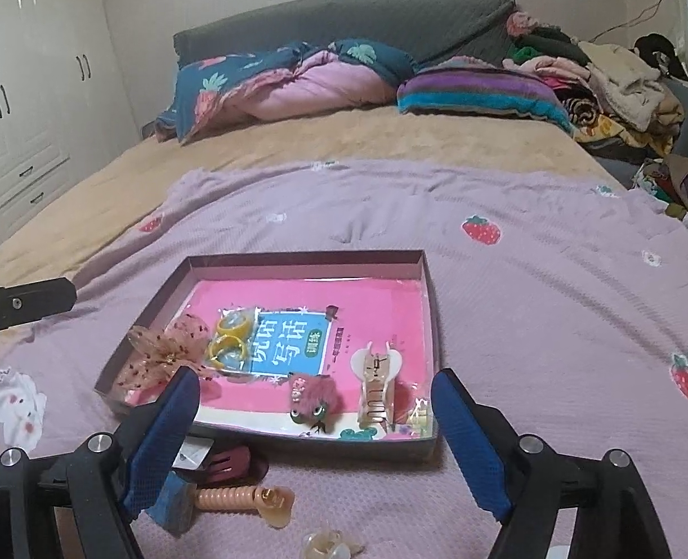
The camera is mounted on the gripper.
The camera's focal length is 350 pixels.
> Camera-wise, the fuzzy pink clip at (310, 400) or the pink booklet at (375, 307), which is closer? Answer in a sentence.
The closer one is the fuzzy pink clip.
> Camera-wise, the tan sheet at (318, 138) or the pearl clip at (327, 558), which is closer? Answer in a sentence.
The closer one is the pearl clip.
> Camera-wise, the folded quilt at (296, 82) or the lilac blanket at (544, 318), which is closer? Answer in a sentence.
The closer one is the lilac blanket.
